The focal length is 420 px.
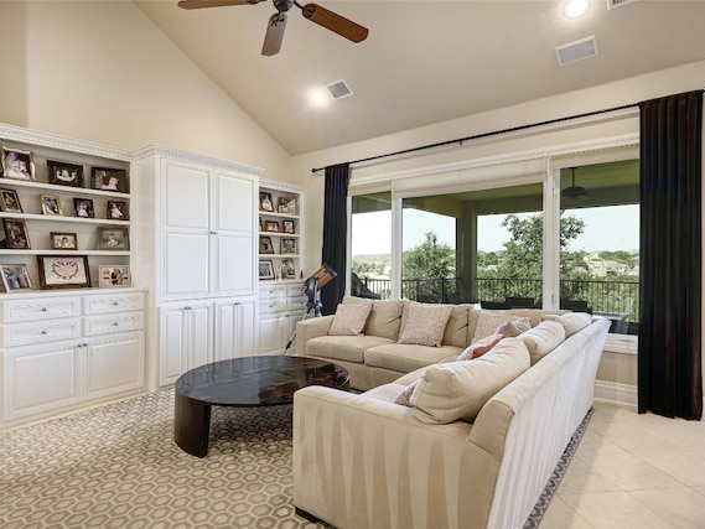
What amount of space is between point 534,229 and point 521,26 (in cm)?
187

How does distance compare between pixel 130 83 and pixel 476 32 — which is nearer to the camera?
pixel 476 32

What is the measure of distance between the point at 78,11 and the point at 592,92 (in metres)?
4.87

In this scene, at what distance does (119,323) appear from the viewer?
374cm

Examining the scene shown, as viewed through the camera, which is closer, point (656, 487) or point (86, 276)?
point (656, 487)

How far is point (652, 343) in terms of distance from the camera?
11.5 ft

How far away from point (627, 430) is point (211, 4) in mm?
4145

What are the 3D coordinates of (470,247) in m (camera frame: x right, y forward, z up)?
(1.31, 4.71, 0.19)

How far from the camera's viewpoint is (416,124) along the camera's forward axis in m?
4.86

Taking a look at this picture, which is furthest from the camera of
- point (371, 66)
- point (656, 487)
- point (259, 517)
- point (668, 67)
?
point (371, 66)

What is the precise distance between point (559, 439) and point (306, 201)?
4538 mm

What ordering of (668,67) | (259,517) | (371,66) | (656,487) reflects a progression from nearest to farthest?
(259,517), (656,487), (668,67), (371,66)

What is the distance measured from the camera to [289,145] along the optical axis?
19.6ft

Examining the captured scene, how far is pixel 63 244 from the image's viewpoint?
377cm

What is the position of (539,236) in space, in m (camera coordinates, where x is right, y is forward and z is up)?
(1.89, 4.28, 0.29)

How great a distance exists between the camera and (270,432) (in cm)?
297

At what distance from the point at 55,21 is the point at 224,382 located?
3672 millimetres

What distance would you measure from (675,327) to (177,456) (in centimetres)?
385

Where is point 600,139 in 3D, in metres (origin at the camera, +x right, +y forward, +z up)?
(2.21, 3.80, 1.12)

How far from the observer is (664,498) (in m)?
2.26

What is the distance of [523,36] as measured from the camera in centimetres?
357

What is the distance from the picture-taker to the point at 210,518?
1981 millimetres

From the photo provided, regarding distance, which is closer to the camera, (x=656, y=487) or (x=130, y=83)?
(x=656, y=487)
